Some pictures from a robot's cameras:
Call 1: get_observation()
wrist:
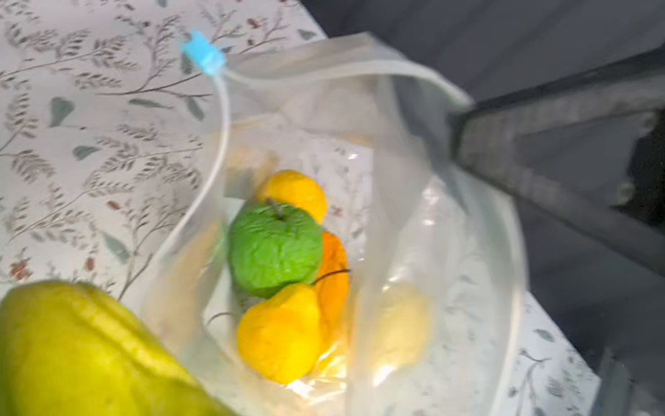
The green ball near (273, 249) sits 33.9 centimetres from the camera.
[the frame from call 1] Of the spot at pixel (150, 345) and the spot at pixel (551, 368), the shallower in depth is the spot at pixel (150, 345).
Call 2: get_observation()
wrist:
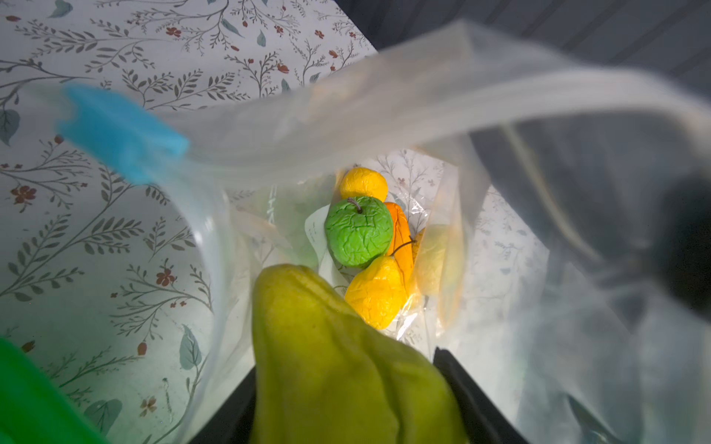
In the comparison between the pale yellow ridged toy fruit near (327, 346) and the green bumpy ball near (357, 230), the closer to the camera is the pale yellow ridged toy fruit.
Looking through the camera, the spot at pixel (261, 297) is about 7.8 centimetres away.
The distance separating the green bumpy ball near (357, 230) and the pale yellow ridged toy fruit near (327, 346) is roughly 16.7 centimetres.
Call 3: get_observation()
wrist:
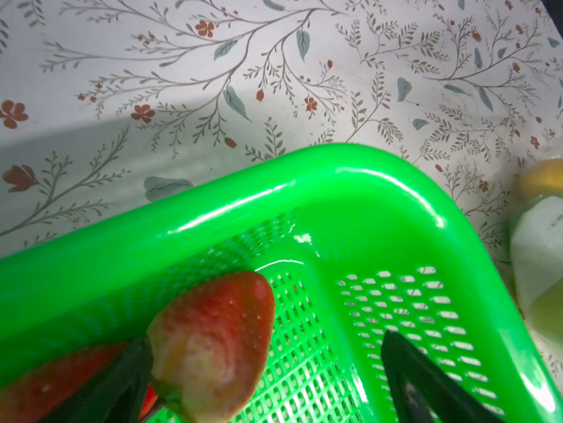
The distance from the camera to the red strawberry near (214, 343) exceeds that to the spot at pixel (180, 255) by 2.7 centimetres.
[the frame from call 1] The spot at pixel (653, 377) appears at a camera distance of 68.6 centimetres.
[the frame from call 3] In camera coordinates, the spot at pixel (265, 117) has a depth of 19.9 centimetres.
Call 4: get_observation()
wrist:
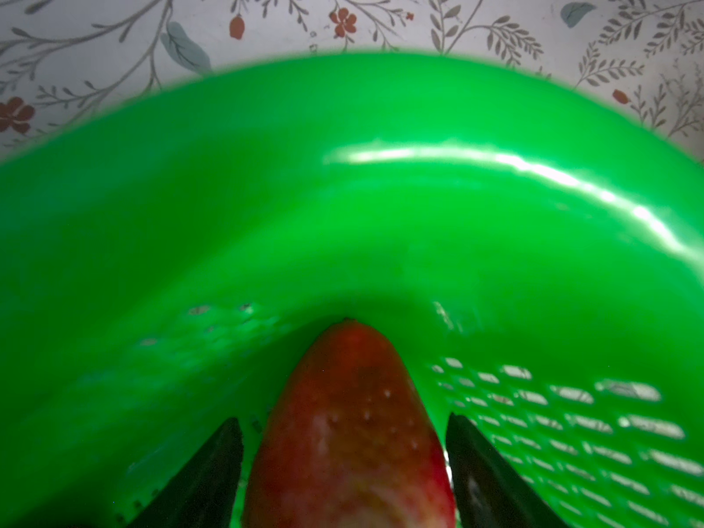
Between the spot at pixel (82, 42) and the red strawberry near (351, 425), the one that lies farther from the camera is the spot at pixel (82, 42).
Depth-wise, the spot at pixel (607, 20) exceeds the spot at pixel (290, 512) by 9.1 centimetres.
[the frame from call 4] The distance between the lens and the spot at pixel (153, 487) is 10.3 centimetres.
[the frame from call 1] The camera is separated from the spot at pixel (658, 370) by 68.0 centimetres.
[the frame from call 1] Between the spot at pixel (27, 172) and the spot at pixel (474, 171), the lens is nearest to the spot at pixel (474, 171).
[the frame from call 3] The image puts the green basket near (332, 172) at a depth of 9.4 centimetres.
